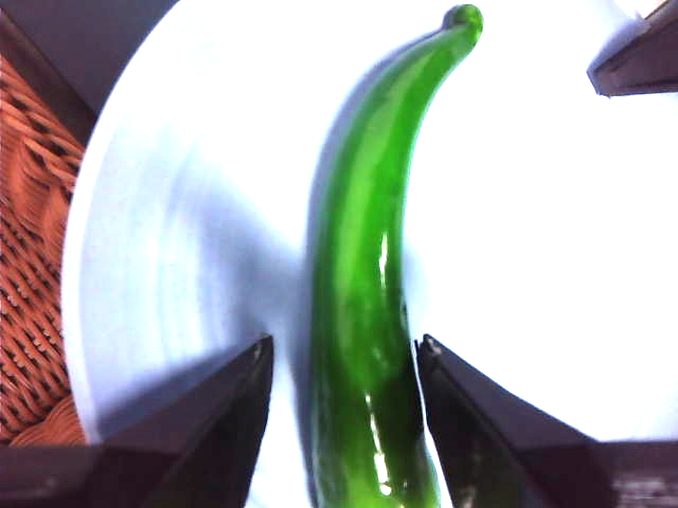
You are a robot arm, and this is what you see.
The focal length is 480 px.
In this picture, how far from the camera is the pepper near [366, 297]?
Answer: 12.7 cm.
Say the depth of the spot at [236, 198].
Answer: 15.1 cm.
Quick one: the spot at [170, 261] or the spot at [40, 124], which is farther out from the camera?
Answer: The spot at [40, 124].
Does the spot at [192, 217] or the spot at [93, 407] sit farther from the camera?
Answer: The spot at [192, 217].
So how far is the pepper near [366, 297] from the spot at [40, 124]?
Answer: 14.6 cm.
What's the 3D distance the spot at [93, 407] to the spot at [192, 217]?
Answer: 5.7 cm.
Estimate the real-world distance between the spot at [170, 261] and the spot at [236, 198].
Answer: 2.8 cm.
